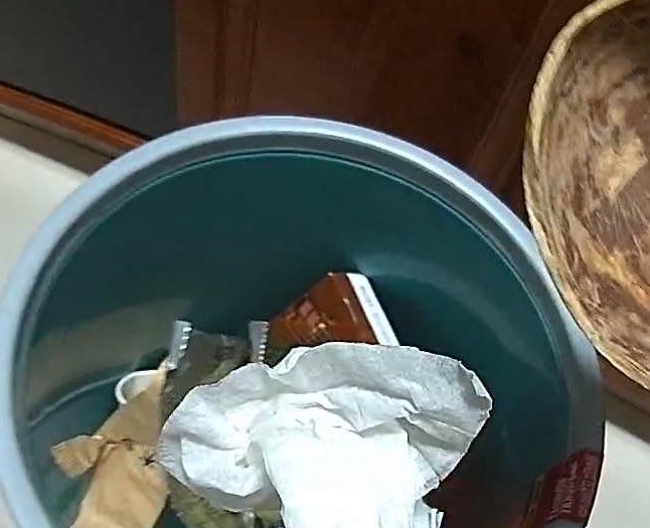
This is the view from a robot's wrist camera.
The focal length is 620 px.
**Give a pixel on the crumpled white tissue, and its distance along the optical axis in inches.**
[335, 440], 4.5 inches

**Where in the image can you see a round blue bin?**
[28, 379]

